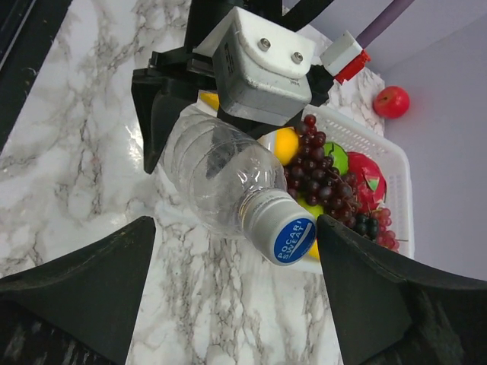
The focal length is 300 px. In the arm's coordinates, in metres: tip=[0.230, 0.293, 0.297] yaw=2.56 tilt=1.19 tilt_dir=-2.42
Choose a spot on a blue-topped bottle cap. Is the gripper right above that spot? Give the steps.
Blue-topped bottle cap: at (281, 226)
Going straight down, the gripper lands at: (119, 245)
Offset right in the picture ≈ 0.011 m
Offset up in the picture ≈ -0.004 m
Picture right, in the arm's axes = (cos(yaw), sin(yaw)) = (cos(2.56), sin(2.56)) = (-0.836, 0.549)
Picture up, in the arm's axes = (-sin(yaw), cos(yaw)) = (-0.549, -0.836)
Move = offset right × picture right + offset up × picture up = 0.011 × (-0.836, 0.549) + (-0.004) × (-0.549, -0.836) = (-0.007, 0.009) m
New position = tip + move = (0.230, 0.293) + (-0.007, 0.009) = (0.223, 0.302) m
Length of the move = √((-0.007)² + 0.009²) = 0.011 m
Lined up (within 0.02 m)? 0.011 < 0.02, so yes
